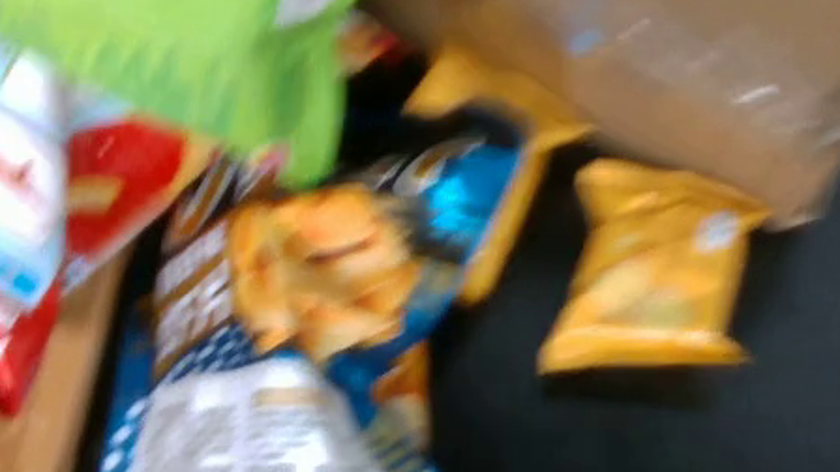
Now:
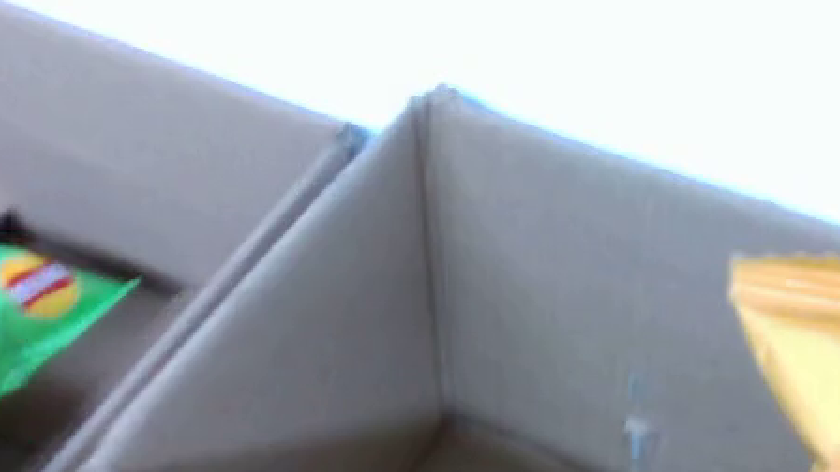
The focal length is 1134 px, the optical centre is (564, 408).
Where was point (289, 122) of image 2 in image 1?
out of view
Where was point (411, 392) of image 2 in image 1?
out of view
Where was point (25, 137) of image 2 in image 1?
out of view
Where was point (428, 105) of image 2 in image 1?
out of view
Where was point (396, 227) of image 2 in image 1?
out of view
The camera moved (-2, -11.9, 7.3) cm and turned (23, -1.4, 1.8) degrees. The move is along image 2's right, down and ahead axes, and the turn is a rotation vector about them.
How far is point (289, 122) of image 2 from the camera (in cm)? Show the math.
Same point in image 1: out of view, so can't triangulate
Depth ≈ 42.1 cm
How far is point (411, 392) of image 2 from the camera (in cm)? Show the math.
Same point in image 1: out of view, so can't triangulate
Depth ≈ 47.7 cm
